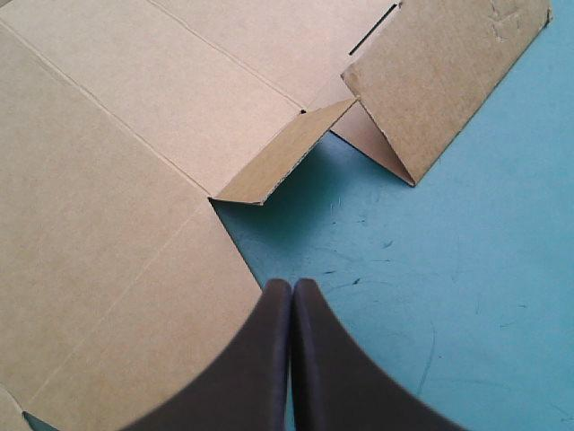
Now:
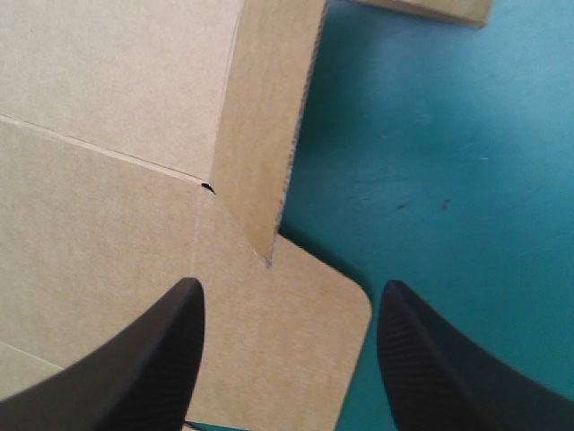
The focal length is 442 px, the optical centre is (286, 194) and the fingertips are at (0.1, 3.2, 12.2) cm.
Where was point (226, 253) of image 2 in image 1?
[191, 252]
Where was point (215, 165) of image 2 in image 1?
[228, 186]
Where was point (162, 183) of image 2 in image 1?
[181, 186]
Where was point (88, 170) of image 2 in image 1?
[133, 158]
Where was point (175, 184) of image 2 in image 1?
[189, 190]
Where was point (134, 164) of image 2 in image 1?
[170, 168]
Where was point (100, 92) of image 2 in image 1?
[178, 122]
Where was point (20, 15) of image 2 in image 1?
[159, 67]
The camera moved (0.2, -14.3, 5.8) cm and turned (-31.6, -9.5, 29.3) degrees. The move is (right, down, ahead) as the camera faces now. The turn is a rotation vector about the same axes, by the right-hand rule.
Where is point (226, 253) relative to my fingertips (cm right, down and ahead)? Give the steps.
Match in image 1: (191, 252)
Lens distortion: small
Without the rotation = (191, 252) rotated by (31.6, 9.5, -29.3) degrees = (239, 32)
Disparity in y = 32 - 253 = -221 px
Pixels from centre = 32 - 194 = -162 px
Depth = (focal length · move down - pixels from centre · move ahead) / disparity = (442 · (-14.3) - (-162) · 5.8) / (-221) = (-6320.6 - (-939.6)) / (-221) = -5381 / (-221) = 24.3 cm
Right of the camera = (x - centre x) · depth / focal length = (226 - 286) · 24.3 / 442 = -3.3 cm
Down from the camera = (y - centre y) · depth / focal length = (253 - 194) · 24.3 / 442 = 3.2 cm
From the fingertips = (right, down, depth) - fingertips = (-3.3, 3.2, 24.3) - (0.1, 3.2, 12.2) = (-3.4, 0.0, 12.1) cm
Between the fingers? no
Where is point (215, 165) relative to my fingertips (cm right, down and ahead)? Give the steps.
Match in image 1: (228, 186)
Lens distortion: small
Without the rotation = (228, 186) rotated by (31.6, 9.5, -29.3) degrees = (232, -58)
Disparity in y = -58 - 165 = -223 px
Pixels from centre = -58 - 194 = -252 px
Depth = (focal length · move down - pixels from centre · move ahead) / disparity = (442 · (-14.3) - (-252) · 5.8) / (-223) = (-6320.6 - (-1461.6)) / (-223) = -4859 / (-223) = 21.8 cm
Right of the camera = (x - centre x) · depth / focal length = (215 - 286) · 21.8 / 442 = -3.5 cm
Down from the camera = (y - centre y) · depth / focal length = (165 - 194) · 21.8 / 442 = -1.4 cm
From the fingertips = (right, down, depth) - fingertips = (-3.5, -1.4, 21.8) - (0.1, 3.2, 12.2) = (-3.6, -4.6, 9.6) cm
Between the fingers? no
